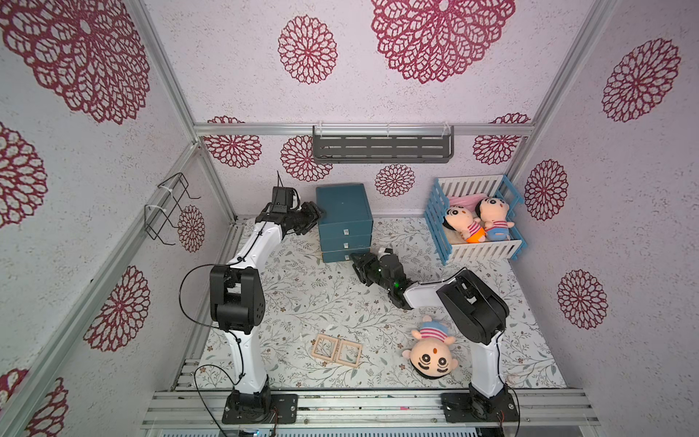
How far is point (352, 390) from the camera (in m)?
0.793
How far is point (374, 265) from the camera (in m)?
0.883
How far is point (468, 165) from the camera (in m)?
1.095
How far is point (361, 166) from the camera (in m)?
1.105
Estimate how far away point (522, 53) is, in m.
0.798
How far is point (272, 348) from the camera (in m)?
0.866
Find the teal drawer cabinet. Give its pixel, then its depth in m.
(346, 226), 0.939 m
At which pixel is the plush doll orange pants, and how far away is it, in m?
(478, 236), 1.036 m
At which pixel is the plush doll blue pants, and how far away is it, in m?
(493, 211), 1.039 m
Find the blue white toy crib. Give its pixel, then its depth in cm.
(500, 186), 114.0 cm
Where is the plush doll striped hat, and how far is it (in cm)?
(430, 355), 76.3 cm
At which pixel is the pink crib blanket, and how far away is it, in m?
(470, 200), 1.140 m
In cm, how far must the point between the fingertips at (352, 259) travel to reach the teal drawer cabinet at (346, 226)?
12.0
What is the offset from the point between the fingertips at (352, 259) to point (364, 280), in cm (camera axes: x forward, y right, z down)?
-6.5, 4.0, 6.6
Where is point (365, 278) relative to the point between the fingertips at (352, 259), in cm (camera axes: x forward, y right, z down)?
-7.3, 4.1, 5.9
